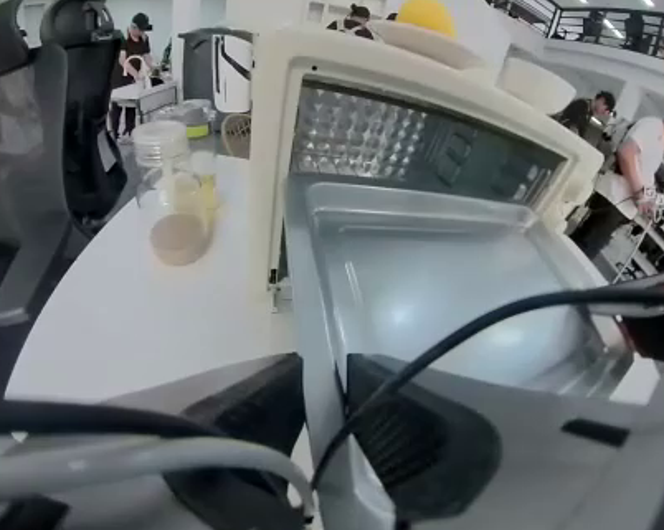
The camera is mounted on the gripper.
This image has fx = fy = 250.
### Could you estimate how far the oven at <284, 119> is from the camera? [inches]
5.5 inches

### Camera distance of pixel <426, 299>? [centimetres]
16.0 centimetres

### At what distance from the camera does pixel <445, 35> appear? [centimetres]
12.1 centimetres

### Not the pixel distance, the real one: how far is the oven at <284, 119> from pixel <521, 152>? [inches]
12.7 inches

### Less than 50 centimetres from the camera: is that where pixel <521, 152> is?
yes

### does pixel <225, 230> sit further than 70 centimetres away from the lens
no

